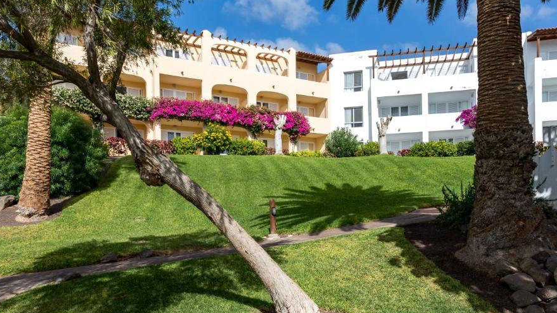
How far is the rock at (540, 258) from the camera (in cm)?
597.7
